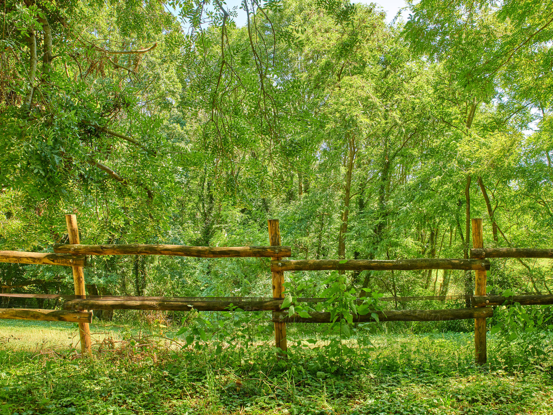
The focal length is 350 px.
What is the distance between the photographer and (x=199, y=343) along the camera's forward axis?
4284 mm

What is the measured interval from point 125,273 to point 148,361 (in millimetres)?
12379

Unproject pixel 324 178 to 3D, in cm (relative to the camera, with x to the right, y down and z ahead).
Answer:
(157, -94, 1157)

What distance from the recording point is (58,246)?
4073 millimetres

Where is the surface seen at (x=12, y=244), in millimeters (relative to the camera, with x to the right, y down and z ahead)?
(-6062, 845, 8202)

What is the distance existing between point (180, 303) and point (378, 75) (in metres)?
10.0

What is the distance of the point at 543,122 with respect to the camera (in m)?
8.49

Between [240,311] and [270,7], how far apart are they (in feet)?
9.77

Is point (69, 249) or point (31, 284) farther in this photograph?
point (31, 284)

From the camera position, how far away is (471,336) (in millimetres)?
6354

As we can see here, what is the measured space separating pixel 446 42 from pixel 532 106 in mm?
7130

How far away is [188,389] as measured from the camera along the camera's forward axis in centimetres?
323

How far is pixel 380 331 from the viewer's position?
844 centimetres

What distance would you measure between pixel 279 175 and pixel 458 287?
1058 cm

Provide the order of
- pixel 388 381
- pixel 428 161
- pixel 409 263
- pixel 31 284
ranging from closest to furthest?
pixel 388 381, pixel 409 263, pixel 428 161, pixel 31 284

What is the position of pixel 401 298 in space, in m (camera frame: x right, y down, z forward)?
(1.73, 1.26, 4.86)

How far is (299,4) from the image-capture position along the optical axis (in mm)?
10279

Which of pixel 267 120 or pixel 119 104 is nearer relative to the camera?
pixel 267 120

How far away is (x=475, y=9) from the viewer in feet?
17.9

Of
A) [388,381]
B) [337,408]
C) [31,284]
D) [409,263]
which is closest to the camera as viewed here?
[337,408]

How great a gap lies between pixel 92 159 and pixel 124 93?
1.38 metres

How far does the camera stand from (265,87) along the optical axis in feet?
15.1

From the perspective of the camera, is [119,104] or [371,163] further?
[371,163]
